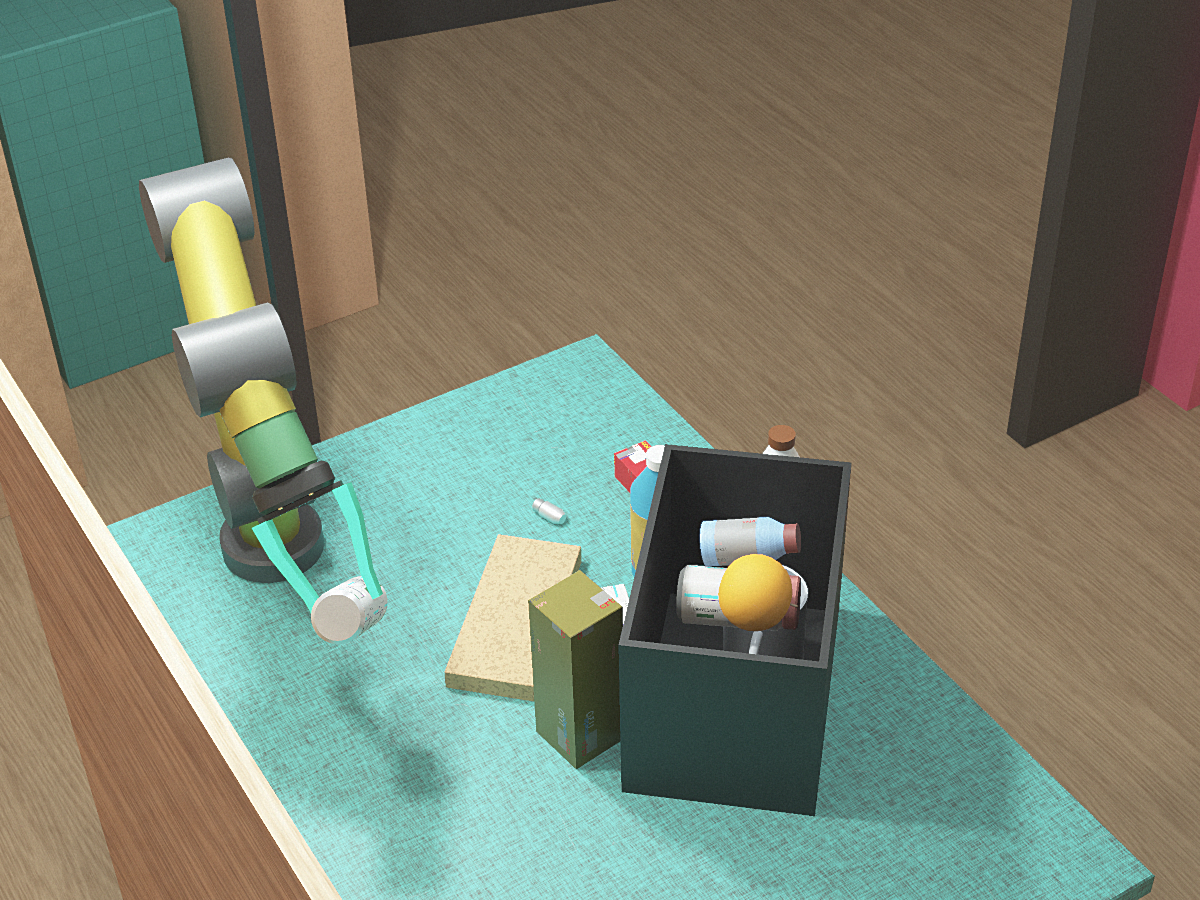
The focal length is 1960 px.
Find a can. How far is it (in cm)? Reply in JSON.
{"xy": [347, 611], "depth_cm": 188.7}
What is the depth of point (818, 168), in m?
4.494
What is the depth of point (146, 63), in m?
3.615
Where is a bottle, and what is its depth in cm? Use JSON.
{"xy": [747, 539], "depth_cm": 201.8}
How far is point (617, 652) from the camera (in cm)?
199.0
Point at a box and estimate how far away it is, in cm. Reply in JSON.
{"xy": [576, 667], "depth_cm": 195.6}
